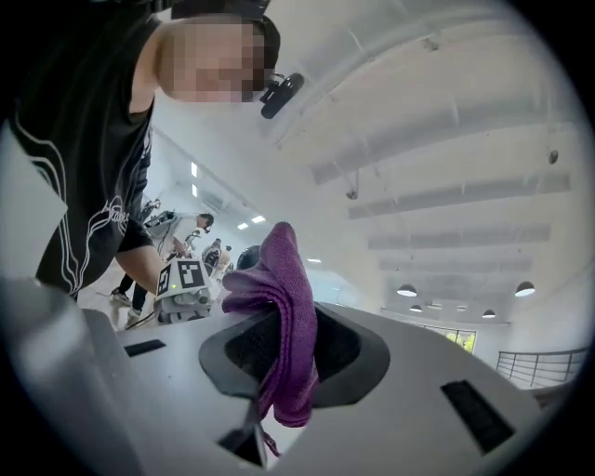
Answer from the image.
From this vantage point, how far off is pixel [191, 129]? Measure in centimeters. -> About 177.7 cm from the camera.
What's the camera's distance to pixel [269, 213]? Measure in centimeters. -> It's roughly 276.9 cm from the lens.
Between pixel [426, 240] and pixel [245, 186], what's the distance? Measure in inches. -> Around 196.8 in, point to point.
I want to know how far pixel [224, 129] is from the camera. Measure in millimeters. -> It's about 2106 mm away.
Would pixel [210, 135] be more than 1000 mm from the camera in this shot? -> Yes
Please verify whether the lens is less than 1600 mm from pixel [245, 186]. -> No
